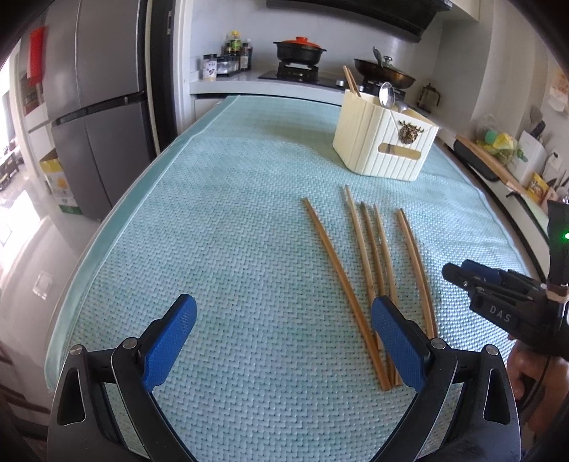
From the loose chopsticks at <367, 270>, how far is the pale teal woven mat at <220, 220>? around 16.6 centimeters
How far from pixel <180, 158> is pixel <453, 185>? around 57.9 centimeters
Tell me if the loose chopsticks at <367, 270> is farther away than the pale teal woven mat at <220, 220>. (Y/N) N
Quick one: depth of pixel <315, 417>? around 11.5 centimeters
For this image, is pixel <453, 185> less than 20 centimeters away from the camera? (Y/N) N
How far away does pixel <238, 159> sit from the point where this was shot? around 33.9 centimeters
